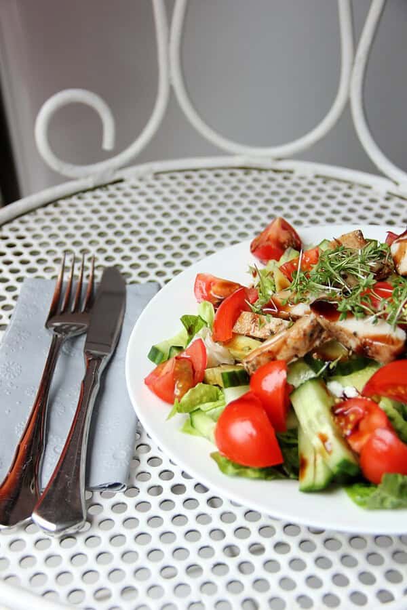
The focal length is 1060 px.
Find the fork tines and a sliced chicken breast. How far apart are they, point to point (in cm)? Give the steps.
Fork tines: at (66, 297), depth ~ 78.5 cm
Sliced chicken breast: at (287, 343), depth ~ 62.0 cm
Gap across the image ~ 15.3 cm
Depth gap = 78.5 - 62.0 = 16.5 cm
Distance = sqrt(gap across the image**2 + depth gap**2) = sqrt(15.3**2 + 16.5**2) = 22.5 cm
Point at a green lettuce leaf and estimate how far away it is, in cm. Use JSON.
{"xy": [245, 470], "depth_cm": 58.9}
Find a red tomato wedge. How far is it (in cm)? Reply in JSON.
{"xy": [247, 434], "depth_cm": 58.2}
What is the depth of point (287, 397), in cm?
61.3
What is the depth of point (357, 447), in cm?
58.7
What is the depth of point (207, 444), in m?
0.614
